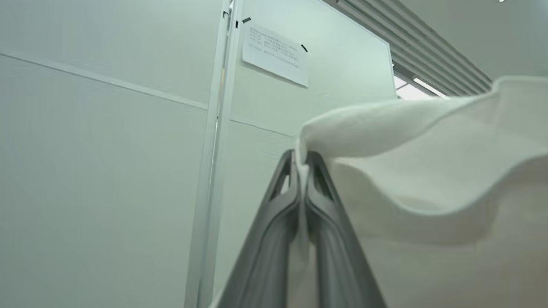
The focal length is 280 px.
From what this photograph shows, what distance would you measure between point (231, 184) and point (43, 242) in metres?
0.428

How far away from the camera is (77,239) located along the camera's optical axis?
591 millimetres

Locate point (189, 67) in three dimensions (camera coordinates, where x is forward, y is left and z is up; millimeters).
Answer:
(824, 248, 257)

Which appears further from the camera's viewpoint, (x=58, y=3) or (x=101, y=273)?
(x=58, y=3)

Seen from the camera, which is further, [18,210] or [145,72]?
[145,72]

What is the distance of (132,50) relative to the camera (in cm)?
74.2

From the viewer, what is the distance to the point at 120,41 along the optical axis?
731 millimetres

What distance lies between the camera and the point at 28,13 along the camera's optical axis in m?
0.629

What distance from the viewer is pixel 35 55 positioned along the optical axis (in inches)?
24.83

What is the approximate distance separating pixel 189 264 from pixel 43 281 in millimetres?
279

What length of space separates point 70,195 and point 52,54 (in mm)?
333

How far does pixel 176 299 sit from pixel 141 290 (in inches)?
3.15

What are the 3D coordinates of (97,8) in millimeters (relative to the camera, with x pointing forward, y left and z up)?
(717, 456, 377)

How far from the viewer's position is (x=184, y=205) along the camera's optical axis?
0.729 meters

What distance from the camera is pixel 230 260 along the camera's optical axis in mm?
744

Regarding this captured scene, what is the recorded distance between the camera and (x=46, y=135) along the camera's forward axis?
0.607m

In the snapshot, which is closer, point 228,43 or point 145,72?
point 145,72

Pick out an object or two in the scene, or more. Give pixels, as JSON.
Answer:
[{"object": "white sleeve", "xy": [474, 137]}]
